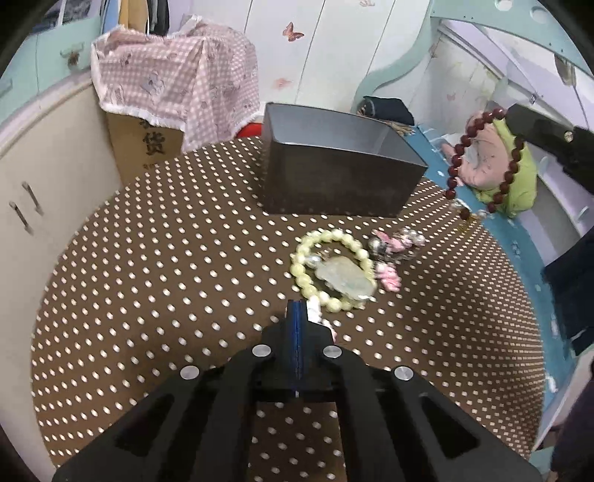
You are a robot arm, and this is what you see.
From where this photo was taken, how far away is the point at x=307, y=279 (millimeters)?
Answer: around 157 millimeters
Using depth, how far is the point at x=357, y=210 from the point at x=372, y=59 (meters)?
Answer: around 1.489 meters
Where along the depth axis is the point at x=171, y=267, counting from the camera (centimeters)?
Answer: around 14.6 centimeters
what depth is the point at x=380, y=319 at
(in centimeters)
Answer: around 15.4 centimeters
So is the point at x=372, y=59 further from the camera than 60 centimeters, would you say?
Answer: yes
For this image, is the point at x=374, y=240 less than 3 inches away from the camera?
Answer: no
